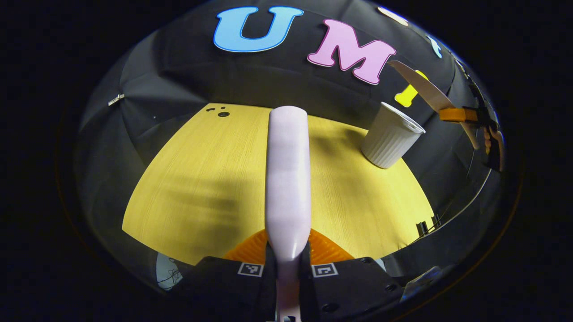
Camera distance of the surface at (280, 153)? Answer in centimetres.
About 12.2 centimeters.
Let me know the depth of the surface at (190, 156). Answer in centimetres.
About 36.0 centimeters.
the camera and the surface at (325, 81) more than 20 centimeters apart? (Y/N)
Y.
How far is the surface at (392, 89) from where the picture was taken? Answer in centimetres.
About 50.0 centimeters.
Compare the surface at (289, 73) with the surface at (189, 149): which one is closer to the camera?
The surface at (189, 149).
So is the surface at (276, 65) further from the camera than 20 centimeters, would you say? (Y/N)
Y.
